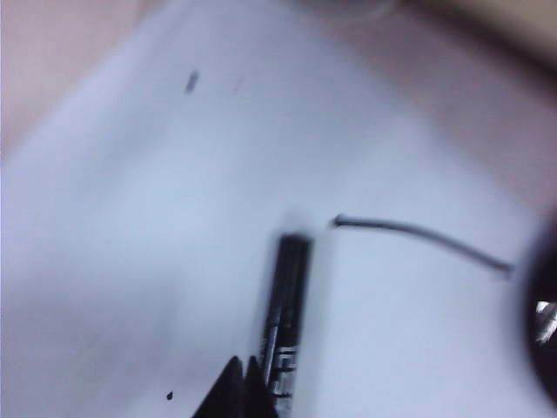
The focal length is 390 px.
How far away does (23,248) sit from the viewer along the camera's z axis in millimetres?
192

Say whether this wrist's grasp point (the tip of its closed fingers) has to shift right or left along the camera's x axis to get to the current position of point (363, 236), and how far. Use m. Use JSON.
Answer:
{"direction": "right", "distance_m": 0.046}

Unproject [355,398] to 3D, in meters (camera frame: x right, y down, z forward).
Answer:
(0.032, 0.086, 0.179)

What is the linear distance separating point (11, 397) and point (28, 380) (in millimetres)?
12

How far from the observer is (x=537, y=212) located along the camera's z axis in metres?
0.183

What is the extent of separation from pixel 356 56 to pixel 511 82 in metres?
0.074

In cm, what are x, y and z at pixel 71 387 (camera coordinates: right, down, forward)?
(-9.9, 8.4, 18.5)

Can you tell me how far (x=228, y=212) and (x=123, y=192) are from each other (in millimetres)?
52

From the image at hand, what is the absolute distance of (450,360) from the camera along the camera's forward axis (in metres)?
0.179

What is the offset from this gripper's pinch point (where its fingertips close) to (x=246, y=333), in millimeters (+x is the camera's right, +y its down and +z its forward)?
(-8, 21, 88)

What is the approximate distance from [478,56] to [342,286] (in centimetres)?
12.8

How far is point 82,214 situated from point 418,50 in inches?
7.12

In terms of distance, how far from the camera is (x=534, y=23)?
0.625ft

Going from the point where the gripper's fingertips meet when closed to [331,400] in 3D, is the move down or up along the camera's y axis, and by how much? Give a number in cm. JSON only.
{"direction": "down", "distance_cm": 5.0}

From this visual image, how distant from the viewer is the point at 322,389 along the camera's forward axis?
0.180 meters

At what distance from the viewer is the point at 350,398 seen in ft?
0.588

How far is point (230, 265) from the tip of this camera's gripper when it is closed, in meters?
0.093

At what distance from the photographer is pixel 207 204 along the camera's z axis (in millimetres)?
190

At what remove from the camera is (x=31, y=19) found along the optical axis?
20.4 cm

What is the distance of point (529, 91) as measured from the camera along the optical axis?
0.616ft

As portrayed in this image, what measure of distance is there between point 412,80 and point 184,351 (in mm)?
167

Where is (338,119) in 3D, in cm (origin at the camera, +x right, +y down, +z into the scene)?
(2.7, -4.2, 19.1)
